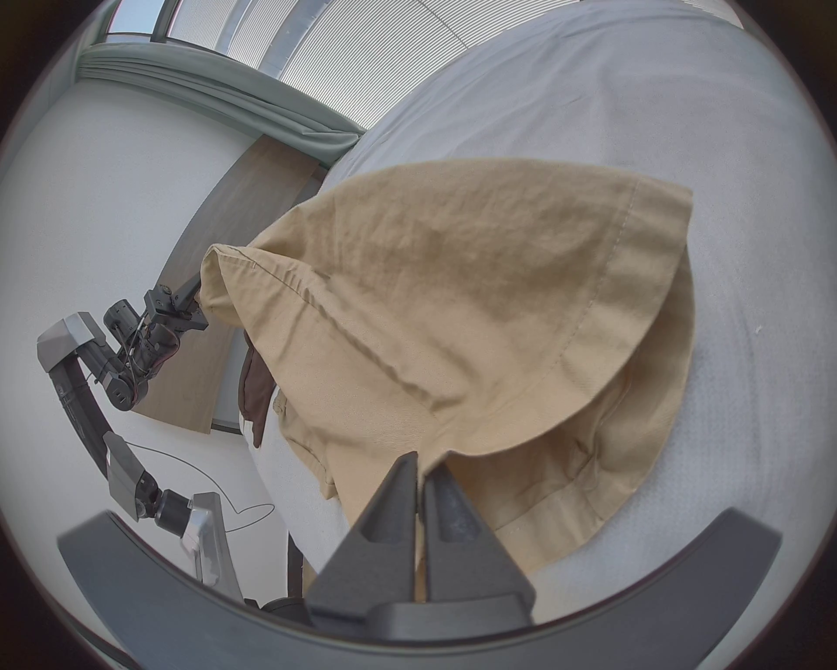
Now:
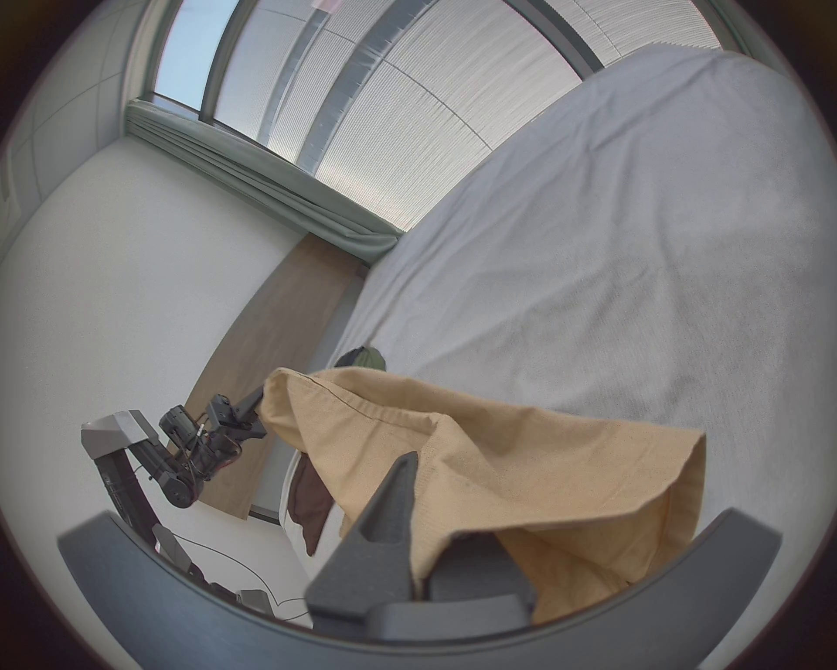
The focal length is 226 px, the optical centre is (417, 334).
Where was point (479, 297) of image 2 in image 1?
[419, 152]
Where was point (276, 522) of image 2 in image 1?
[237, 432]
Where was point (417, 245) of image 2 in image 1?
[376, 133]
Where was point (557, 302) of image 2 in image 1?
[490, 131]
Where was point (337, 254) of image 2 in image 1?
[294, 155]
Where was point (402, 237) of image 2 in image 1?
[364, 134]
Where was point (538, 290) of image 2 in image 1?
[474, 129]
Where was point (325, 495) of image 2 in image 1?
[267, 379]
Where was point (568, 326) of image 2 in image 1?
[497, 145]
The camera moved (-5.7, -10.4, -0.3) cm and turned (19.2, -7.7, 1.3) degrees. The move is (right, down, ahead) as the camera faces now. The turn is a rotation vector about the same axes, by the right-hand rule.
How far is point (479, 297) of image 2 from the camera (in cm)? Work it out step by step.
Same point in image 1: (419, 152)
Lens distortion: too large to triangulate
Depth by eye ≈ 35.1 cm
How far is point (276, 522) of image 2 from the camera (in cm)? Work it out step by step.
Same point in image 1: (237, 432)
Lens distortion: too large to triangulate
Depth by eye ≈ 63.1 cm
